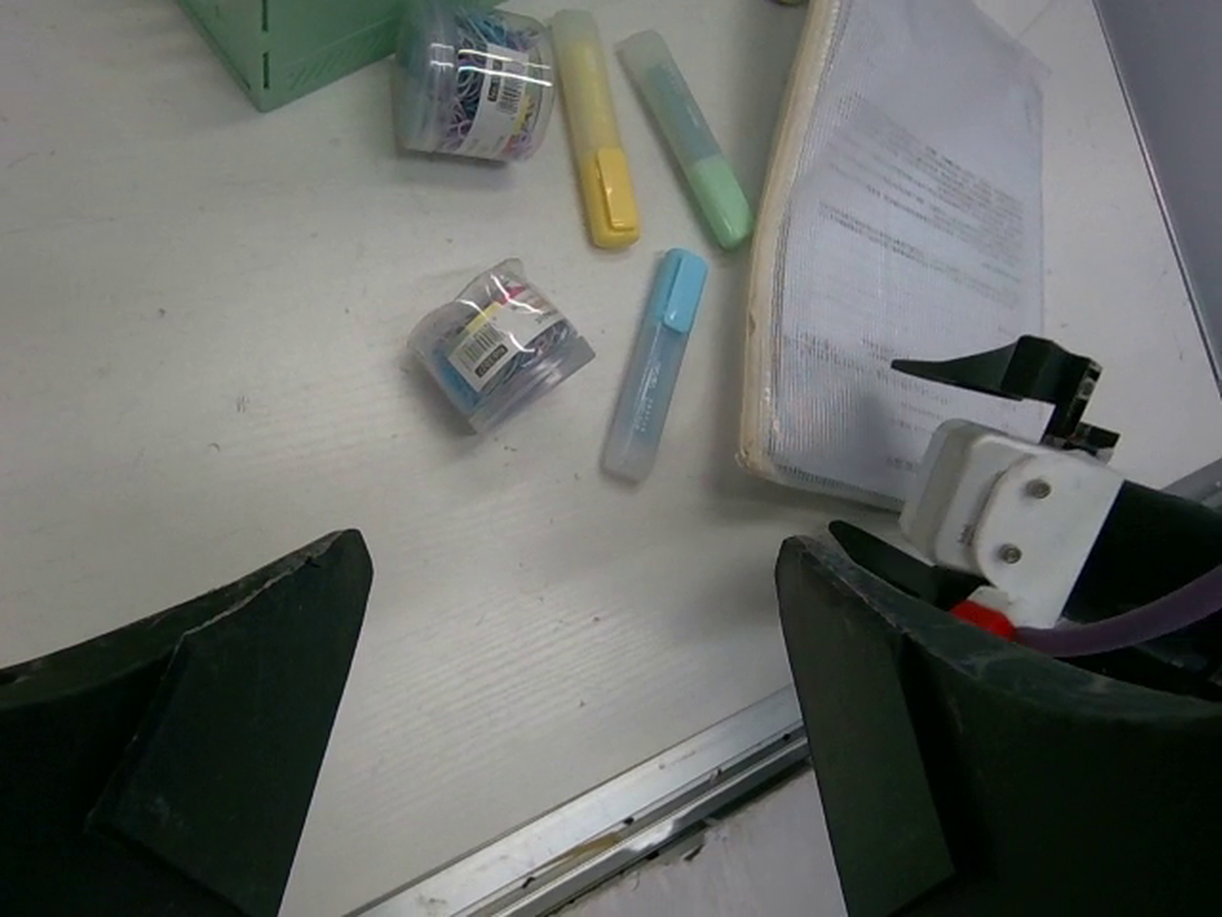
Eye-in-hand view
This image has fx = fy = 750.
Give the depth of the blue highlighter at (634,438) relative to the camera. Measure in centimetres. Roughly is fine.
In this image, the depth of the blue highlighter at (634,438) is roughly 35 centimetres.
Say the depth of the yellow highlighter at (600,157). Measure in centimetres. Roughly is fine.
The yellow highlighter at (600,157) sits 35 centimetres from the camera.
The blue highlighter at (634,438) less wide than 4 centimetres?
Yes
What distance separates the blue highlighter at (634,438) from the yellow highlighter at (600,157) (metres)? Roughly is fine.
The vector from the blue highlighter at (634,438) to the yellow highlighter at (600,157) has a length of 0.13 metres.
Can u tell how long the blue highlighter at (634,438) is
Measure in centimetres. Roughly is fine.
At its longest, the blue highlighter at (634,438) measures roughly 12 centimetres.
